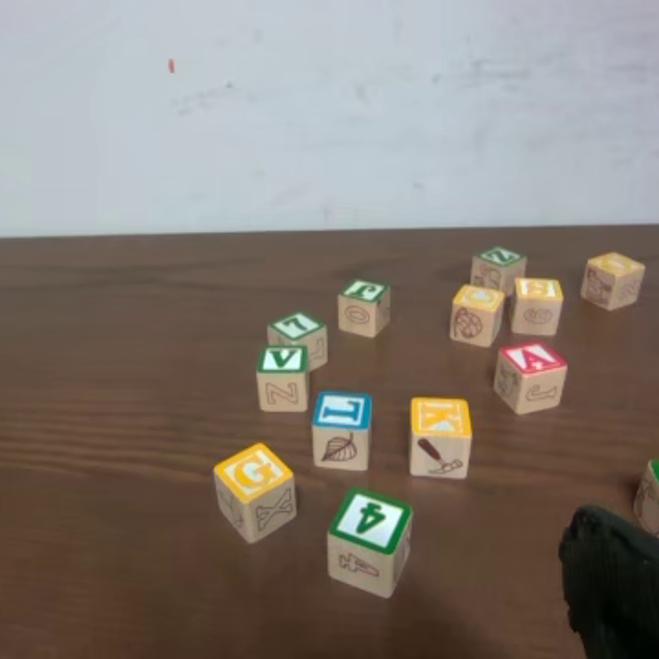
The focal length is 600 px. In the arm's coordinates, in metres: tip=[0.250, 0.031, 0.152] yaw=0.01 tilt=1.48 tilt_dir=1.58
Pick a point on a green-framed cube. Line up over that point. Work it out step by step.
Green-framed cube: pixel (370, 539)
Going straight down, the gripper lands: below the image
Error right in the image ≈ 0.035 m
Error up in the image ≈ 0.108 m
Image right, in the arm's axes = (cos(yaw), sin(yaw)) = (cos(0.01), sin(0.01)) = (1.000, 0.010)
Image up, in the arm's axes = (-sin(yaw), cos(yaw)) = (-0.010, 1.000)
Move = error right * image right + error up * image up = 0.035 * (1.000, 0.010) + 0.108 * (-0.010, 1.000) = (0.034, 0.108) m
Goal = tip + move = (0.250, 0.031) + (0.034, 0.108) = (0.284, 0.139) m
Length of the move = sqrt(0.034^2 + 0.108^2) = 0.113 m
Already lined up (within 0.02 m)? 0.113 >= 0.02, so no
